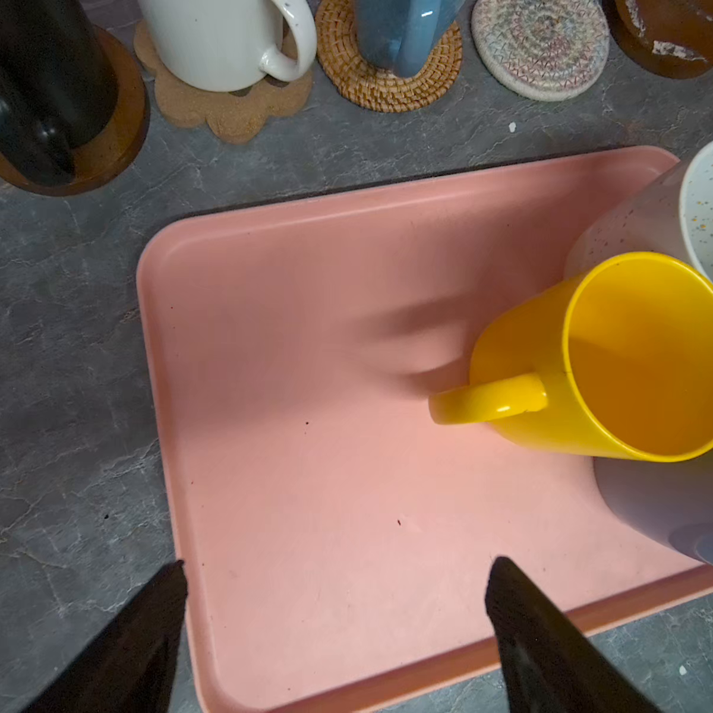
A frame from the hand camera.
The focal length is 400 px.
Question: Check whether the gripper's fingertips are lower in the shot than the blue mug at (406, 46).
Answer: yes

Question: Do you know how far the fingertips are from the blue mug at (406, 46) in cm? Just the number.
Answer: 22.8

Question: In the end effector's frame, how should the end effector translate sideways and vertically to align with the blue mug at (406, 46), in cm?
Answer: 3.8 to the right, 12.6 up

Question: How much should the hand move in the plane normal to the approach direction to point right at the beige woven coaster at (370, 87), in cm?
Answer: 2.7 to the right, 11.7 up

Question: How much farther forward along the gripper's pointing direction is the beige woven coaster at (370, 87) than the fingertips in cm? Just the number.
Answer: 26.4

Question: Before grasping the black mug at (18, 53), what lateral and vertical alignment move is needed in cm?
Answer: 14.3 to the left, 12.0 up

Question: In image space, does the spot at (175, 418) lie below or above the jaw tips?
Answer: above

